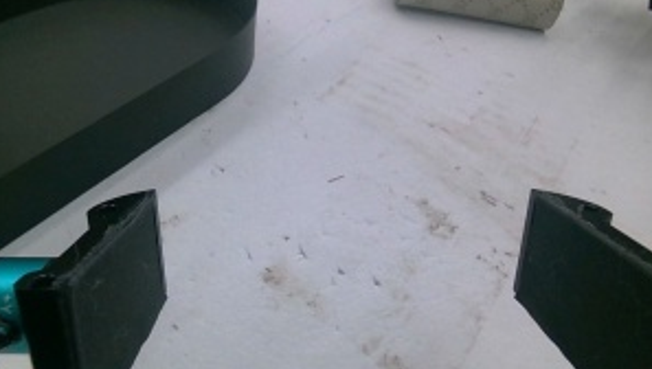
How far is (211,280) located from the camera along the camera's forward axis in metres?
0.171

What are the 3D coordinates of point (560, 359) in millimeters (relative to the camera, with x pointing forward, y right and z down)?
(171, 84, 63)

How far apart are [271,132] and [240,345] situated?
10.9 cm

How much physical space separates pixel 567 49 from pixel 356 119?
0.177m

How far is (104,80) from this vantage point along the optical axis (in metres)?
0.239

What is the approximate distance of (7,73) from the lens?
0.231 m

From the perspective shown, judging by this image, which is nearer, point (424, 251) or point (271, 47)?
point (424, 251)

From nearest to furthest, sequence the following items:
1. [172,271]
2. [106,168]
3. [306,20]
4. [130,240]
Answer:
[130,240], [172,271], [106,168], [306,20]

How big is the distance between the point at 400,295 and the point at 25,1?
26.7cm

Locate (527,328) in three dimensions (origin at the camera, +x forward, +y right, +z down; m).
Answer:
(0.178, 0.075, 0.054)

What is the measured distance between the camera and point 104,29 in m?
0.268

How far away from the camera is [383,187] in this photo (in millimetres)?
217

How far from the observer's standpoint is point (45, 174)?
0.547 ft

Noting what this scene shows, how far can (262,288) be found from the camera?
0.171 meters

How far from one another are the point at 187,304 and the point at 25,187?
7.1 centimetres

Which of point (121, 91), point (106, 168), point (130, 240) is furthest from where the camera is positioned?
point (121, 91)

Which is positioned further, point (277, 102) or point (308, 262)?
point (277, 102)

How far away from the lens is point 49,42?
0.252 m

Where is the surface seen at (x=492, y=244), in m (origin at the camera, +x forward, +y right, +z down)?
(0.204, 0.070, 0.026)

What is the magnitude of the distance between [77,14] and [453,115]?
0.726 ft

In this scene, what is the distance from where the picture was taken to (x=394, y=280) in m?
0.183

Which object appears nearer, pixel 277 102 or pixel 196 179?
pixel 196 179

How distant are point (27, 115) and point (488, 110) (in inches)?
9.19
